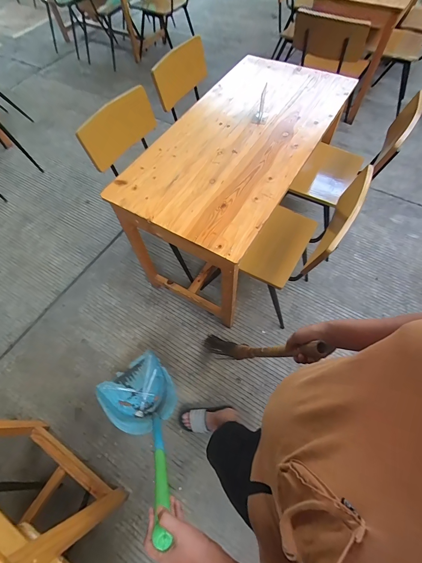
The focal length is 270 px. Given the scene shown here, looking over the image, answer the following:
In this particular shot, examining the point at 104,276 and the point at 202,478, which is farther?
the point at 104,276

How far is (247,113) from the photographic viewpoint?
3.923 feet

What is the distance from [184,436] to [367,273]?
141.1cm

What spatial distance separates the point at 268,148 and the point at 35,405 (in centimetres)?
165.2

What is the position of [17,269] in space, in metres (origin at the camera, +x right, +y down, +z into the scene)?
(-1.301, -0.079, 1.783)

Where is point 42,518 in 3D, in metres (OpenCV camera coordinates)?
(-0.725, 1.023, 1.146)

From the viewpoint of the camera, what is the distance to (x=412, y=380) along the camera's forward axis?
0.798 ft

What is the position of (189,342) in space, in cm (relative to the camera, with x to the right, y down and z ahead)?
(-11.7, 33.5, 147.0)

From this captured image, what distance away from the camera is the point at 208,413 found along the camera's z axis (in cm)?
123.7

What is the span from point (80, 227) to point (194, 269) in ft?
3.02

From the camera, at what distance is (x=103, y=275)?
1717 mm

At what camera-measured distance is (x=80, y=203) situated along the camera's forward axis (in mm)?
2083

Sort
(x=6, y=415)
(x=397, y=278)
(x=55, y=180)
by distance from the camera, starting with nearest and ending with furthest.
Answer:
(x=6, y=415) → (x=397, y=278) → (x=55, y=180)

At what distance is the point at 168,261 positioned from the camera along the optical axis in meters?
1.73

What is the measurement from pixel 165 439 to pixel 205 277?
836 mm

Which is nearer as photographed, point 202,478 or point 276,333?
point 202,478

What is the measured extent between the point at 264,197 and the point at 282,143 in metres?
0.32

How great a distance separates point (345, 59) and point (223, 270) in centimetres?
189.6

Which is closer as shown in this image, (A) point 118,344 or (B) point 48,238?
(A) point 118,344

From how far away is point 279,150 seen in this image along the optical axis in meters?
1.09

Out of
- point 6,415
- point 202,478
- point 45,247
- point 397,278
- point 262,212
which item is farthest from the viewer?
point 45,247

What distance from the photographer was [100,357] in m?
1.46

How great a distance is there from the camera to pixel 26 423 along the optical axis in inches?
46.18
